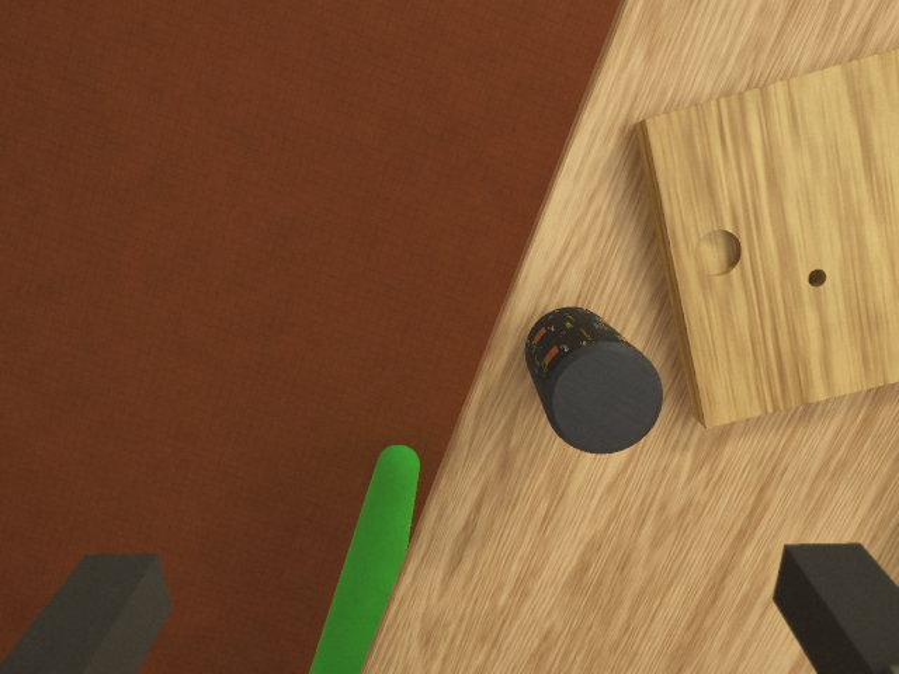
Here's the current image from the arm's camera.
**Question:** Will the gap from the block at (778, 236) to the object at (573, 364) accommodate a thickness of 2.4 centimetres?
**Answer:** yes

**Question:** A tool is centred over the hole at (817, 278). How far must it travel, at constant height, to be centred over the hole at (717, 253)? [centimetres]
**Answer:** 7.0

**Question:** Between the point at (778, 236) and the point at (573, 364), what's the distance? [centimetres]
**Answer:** 18.9

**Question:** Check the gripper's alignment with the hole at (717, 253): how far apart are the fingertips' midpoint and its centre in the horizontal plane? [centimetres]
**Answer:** 17.3

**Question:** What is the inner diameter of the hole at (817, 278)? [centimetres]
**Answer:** 1.2

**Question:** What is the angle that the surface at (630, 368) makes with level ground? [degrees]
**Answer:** 0

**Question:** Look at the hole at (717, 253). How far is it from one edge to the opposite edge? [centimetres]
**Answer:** 3.1

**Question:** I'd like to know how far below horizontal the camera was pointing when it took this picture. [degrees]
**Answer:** 78

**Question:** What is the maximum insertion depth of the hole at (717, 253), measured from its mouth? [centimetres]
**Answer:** 0.8

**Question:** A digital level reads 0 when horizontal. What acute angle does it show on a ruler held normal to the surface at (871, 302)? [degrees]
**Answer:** 90

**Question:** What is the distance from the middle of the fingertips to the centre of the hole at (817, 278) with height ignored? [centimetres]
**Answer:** 23.9

